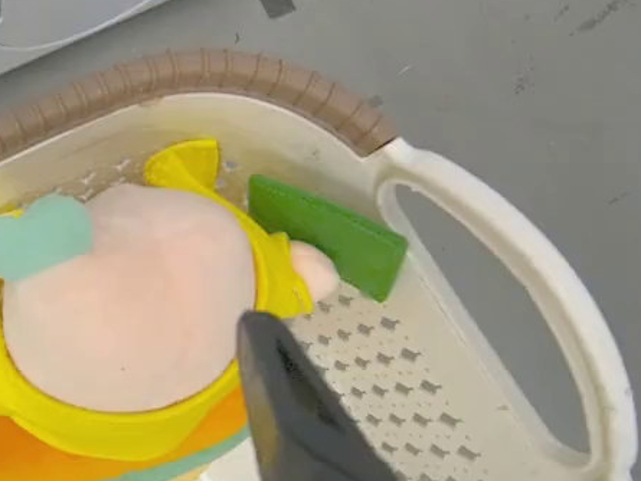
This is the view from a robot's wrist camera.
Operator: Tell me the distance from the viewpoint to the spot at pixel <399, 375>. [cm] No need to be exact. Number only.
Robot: 27
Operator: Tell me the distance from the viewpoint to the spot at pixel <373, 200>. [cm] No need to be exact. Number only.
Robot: 23
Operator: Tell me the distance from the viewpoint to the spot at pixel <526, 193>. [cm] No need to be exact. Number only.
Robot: 43
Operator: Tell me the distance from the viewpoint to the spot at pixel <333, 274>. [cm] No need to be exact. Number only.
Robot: 24
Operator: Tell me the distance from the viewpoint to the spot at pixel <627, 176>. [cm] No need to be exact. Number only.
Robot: 45
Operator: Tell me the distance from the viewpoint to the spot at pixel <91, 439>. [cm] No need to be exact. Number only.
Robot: 20
